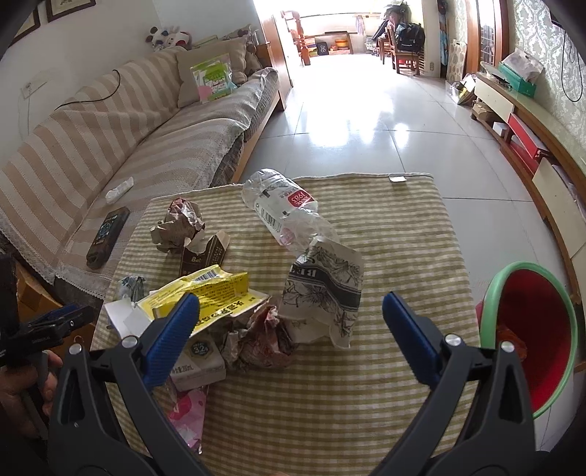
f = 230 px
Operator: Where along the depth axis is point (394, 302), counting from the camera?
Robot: 9.5 cm.
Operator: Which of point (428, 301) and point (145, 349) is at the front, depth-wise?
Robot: Point (145, 349).
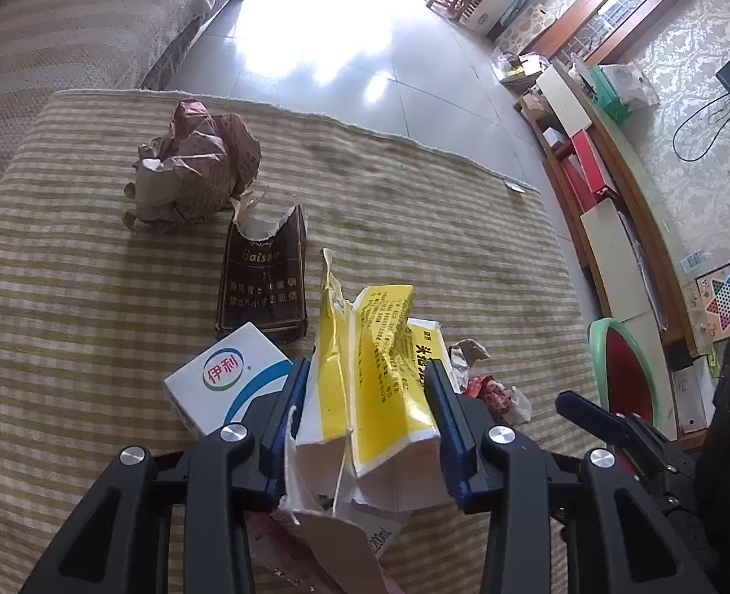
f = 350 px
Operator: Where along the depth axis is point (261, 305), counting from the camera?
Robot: 17.3 cm.
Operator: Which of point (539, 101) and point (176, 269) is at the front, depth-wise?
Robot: Point (176, 269).
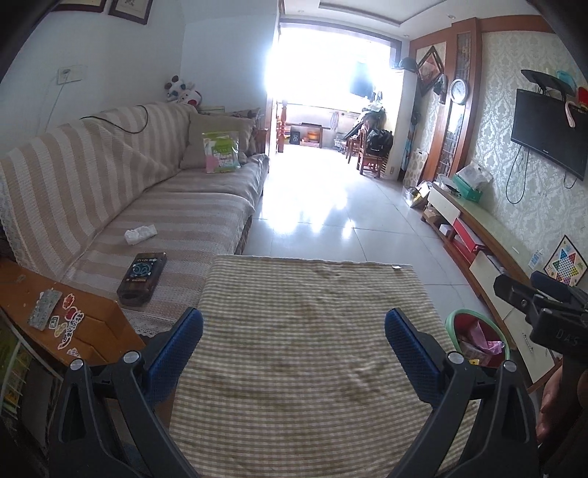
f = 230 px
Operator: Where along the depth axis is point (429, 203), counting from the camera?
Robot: 182.0 cm.
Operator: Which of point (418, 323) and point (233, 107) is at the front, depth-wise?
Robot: Point (418, 323).
